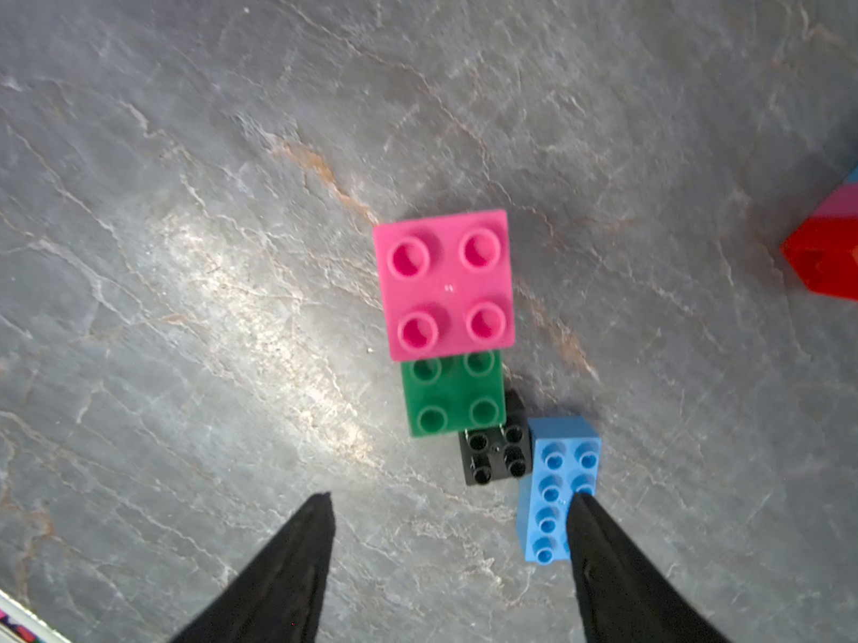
For an observer way out past the green brick @ <453, 387> and the light blue brick @ <568, 443>, facing the camera, which would be the foreground object, the light blue brick @ <568, 443> or the green brick @ <453, 387>?
[A] the green brick
[B] the light blue brick
Answer:
[B]
Would a student be correct in claiming the camera is closer to the pink square studded plastic brick @ <442, 258> than to the light blue brick @ <568, 443>?
[A] no
[B] yes
Answer:
[B]
